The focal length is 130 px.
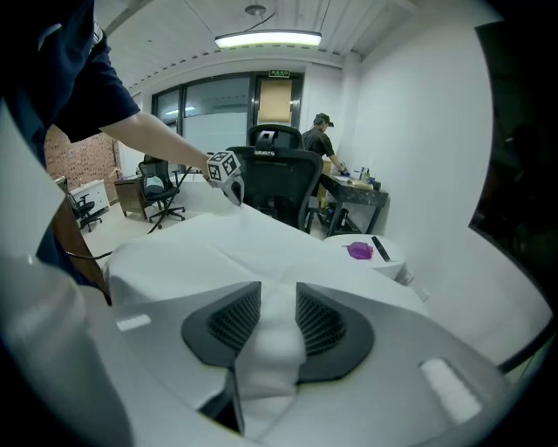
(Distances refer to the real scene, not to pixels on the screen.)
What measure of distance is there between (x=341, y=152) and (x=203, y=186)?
2.266 meters

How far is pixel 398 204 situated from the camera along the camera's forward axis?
35.27 inches

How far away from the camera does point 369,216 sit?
125.5 cm

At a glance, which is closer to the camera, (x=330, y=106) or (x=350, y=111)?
(x=350, y=111)

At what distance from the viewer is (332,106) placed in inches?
66.09

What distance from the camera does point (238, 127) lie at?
7.073 ft

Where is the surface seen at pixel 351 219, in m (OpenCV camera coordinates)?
(0.933, 0.012, 1.592)

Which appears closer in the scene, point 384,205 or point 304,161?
point 304,161

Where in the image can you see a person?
(323, 144)

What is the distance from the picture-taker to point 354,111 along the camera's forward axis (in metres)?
1.445

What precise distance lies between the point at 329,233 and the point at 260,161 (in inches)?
39.16

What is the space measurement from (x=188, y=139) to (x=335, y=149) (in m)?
2.911

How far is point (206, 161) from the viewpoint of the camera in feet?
1.206

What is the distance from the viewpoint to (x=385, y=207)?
1049mm

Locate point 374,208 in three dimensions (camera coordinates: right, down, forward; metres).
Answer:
(0.965, -0.107, 1.178)

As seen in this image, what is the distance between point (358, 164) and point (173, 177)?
2967 millimetres

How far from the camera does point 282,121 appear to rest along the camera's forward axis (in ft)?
7.014

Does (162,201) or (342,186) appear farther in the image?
(162,201)
